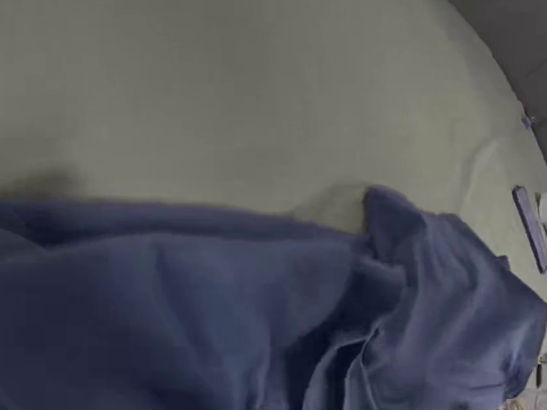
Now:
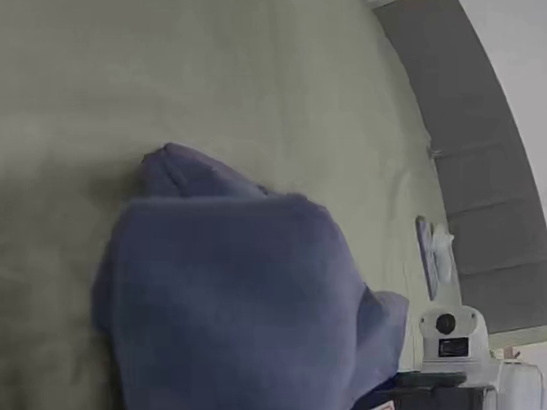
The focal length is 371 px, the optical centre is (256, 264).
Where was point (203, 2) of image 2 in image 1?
[210, 37]
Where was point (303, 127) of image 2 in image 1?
[330, 112]
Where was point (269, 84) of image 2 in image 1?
[284, 84]
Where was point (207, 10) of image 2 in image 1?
[214, 42]
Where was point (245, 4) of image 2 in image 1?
[255, 26]
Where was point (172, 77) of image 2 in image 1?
[184, 98]
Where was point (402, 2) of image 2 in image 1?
out of view
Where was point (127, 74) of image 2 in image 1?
[147, 104]
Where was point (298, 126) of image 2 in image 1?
[321, 112]
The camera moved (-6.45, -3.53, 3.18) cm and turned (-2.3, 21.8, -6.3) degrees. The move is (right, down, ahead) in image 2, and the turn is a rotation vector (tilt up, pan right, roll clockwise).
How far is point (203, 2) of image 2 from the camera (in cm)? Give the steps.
Same point in image 1: (210, 37)
Lens distortion: too large to triangulate
Depth ≈ 15.6 cm
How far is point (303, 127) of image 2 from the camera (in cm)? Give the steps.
Same point in image 1: (330, 112)
Lens distortion: too large to triangulate
Depth ≈ 23.5 cm
